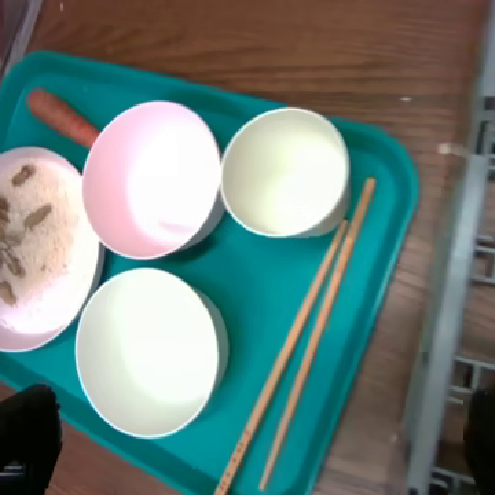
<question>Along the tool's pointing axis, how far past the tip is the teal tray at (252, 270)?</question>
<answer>23.6cm ahead.</answer>
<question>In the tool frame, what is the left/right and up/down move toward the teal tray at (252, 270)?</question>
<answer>It's 0.9cm left and 9.0cm down in the gripper's frame.</answer>
